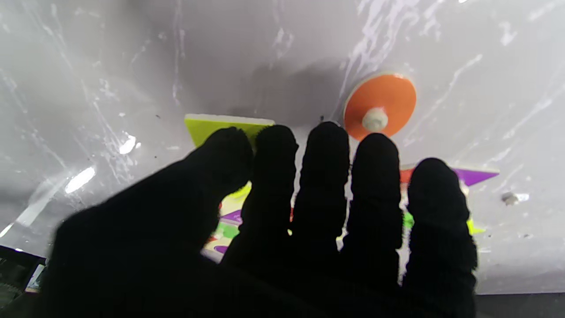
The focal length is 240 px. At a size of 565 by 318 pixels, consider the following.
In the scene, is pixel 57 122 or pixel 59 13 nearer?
pixel 59 13

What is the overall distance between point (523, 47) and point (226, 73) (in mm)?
142

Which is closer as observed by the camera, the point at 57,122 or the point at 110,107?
the point at 110,107

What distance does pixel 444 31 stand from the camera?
10.4cm

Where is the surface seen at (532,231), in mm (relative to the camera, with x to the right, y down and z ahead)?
(231, 71, 221)

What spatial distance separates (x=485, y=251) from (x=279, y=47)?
0.318 metres

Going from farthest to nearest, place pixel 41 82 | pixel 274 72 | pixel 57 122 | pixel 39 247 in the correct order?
pixel 39 247
pixel 57 122
pixel 41 82
pixel 274 72

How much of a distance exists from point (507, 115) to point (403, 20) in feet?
0.278

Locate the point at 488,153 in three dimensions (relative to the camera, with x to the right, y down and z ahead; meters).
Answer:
(0.132, -0.002, 0.154)

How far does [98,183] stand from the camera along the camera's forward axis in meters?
0.266

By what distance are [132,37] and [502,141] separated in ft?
0.726

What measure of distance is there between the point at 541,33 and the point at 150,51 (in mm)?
185

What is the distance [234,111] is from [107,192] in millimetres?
232

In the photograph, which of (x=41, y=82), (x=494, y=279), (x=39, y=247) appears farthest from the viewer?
(x=39, y=247)

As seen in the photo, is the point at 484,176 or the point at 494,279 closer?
the point at 484,176

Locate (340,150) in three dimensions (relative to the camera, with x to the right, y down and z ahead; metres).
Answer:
(0.023, -0.002, 0.102)

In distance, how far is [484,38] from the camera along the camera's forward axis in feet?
0.341

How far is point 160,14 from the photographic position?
11.5cm

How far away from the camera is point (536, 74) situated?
112 millimetres

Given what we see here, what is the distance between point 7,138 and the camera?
22.1 cm

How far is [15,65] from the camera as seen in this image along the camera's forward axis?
151mm

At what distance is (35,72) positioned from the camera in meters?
0.154

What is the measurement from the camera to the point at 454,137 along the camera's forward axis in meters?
0.148
